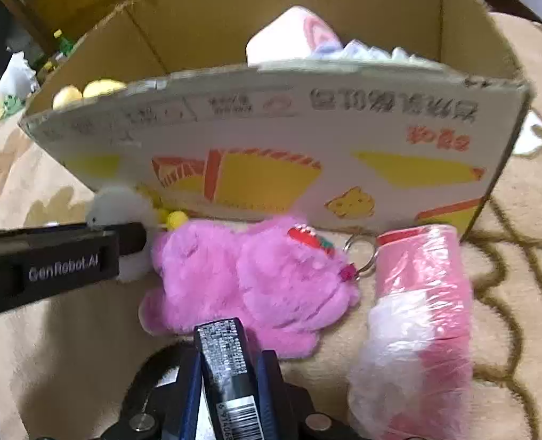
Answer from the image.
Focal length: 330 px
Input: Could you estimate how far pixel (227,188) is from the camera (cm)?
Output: Maybe 16.9 centimeters.
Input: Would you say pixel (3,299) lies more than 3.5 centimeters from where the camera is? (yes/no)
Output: yes
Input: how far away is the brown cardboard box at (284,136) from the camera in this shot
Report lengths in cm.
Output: About 12.5 centimeters from the camera.
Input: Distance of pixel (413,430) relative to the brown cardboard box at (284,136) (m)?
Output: Around 0.129 meters.
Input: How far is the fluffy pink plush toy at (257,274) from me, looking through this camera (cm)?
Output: Around 13.5 centimeters.
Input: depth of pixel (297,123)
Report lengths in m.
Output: Depth: 0.118 meters.
